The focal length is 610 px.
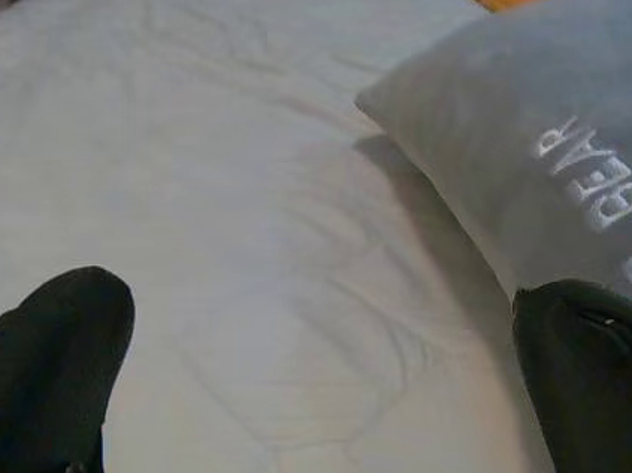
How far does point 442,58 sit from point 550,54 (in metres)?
0.085

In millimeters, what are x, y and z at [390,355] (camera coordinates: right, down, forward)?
(39, 64, 329)

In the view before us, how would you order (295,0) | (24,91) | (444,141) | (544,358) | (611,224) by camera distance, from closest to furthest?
(544,358)
(611,224)
(444,141)
(24,91)
(295,0)

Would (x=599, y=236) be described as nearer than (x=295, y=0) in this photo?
Yes

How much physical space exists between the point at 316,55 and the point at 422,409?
492mm

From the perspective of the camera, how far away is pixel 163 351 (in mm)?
332

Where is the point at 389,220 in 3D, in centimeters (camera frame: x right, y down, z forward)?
(5.0, -1.1, 43.3)

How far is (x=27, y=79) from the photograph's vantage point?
0.669 metres

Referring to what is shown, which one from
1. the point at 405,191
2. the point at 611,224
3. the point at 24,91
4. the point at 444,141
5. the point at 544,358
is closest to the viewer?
the point at 544,358

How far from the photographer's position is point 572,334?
86 mm

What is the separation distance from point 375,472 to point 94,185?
32.2 cm

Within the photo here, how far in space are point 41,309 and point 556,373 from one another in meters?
0.073

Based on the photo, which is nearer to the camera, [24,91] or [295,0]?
[24,91]

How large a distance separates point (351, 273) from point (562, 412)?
0.297 meters

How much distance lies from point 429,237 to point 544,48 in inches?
5.39

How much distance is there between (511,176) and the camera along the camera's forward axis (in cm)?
29.1

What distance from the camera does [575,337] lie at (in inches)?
3.37

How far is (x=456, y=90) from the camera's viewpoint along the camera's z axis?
1.186 feet

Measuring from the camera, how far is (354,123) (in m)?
0.558

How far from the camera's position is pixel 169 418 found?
0.969ft

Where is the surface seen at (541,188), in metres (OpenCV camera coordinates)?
(0.096, -0.020, 0.270)

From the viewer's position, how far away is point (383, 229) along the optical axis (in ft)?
1.393

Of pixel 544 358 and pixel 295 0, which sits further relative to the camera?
pixel 295 0
